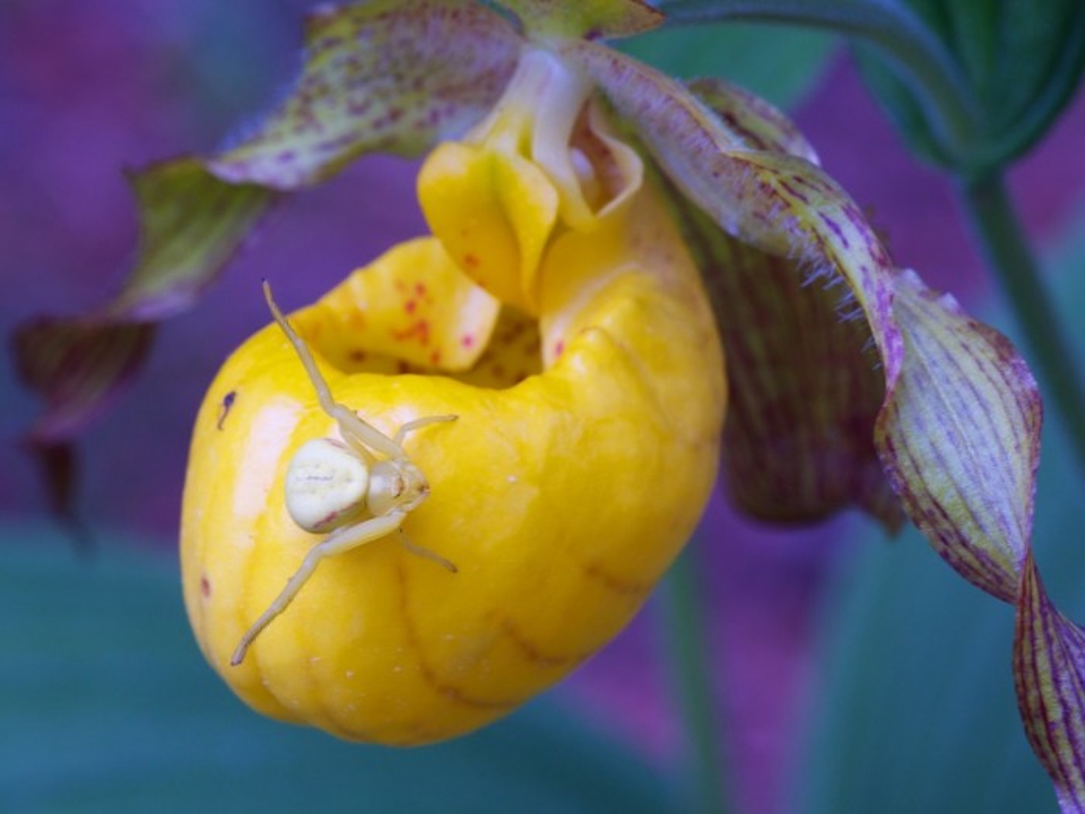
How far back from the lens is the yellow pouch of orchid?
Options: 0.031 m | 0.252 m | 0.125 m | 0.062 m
0.125 m
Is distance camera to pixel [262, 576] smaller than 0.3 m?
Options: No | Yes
Yes
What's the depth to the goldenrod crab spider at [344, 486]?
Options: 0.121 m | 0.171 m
0.121 m
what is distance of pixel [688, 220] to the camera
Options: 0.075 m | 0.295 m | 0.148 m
0.148 m
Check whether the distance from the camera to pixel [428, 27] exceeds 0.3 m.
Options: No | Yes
No
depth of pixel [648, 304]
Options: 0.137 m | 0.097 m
0.137 m
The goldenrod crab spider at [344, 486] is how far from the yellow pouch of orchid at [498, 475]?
0.010 m
